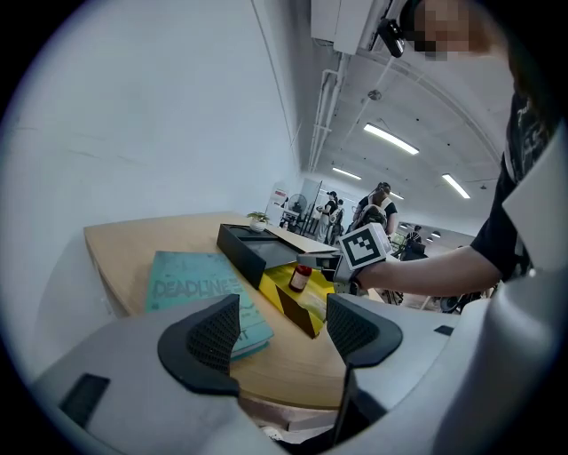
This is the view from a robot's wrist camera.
> how far away is the surface at <368, 225> from the bottle at <300, 277>
Round it. Say it as you would aloud.
Eight inches
> Does the surface at <207, 309> sit beyond the 1.2 inches mark from the camera? Answer yes or no.
Yes
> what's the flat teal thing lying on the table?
it's a book with a teal cover.
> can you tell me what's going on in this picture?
a gripper is reaching over a wooden table with some objects on it, while a person holds a device with a black and white square marker and other people stand in the background of a big room.
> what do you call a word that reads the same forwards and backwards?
a palindrome
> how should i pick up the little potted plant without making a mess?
grip it gently by the pot rather than the leaves, and keep it upright so nothing spills.
